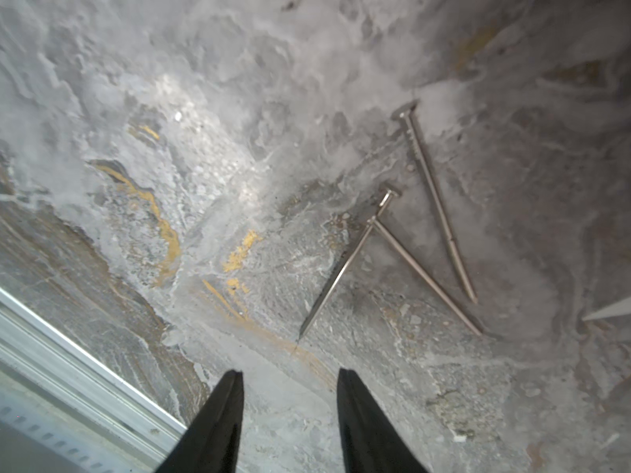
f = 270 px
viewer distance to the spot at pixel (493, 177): 8.4 centimetres.
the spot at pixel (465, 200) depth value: 8.8 centimetres.
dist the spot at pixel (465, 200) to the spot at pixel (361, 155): 3.6 centimetres.
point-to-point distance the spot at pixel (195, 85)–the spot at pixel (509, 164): 9.5 centimetres.
